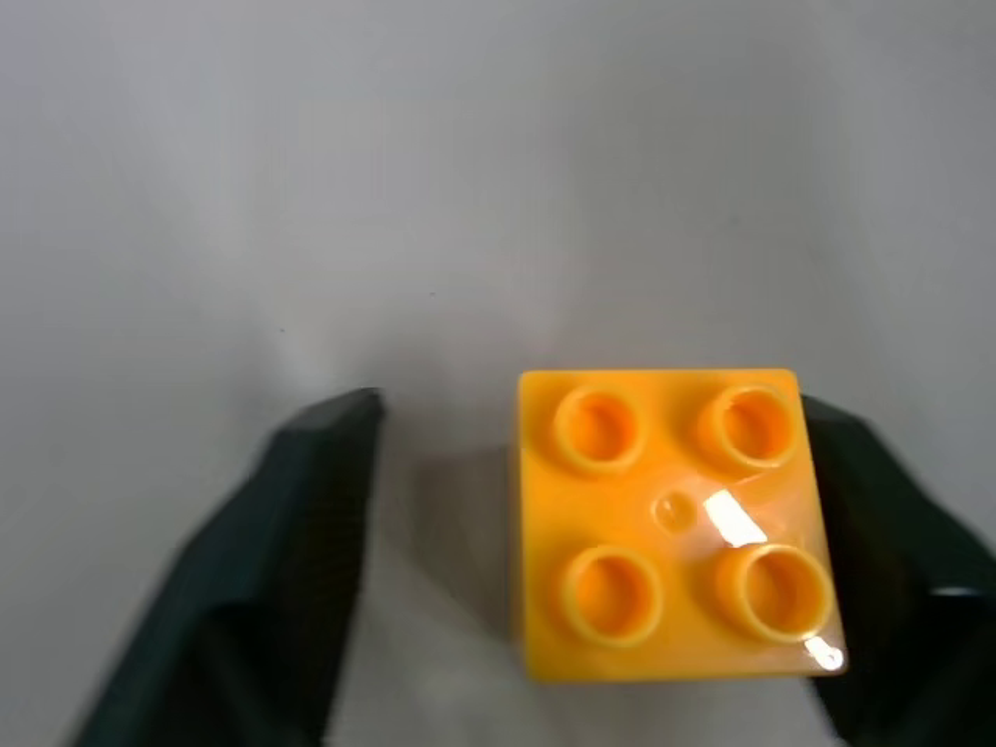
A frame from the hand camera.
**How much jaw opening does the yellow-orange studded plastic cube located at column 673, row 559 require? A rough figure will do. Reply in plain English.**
The yellow-orange studded plastic cube located at column 673, row 559: about 36 mm.

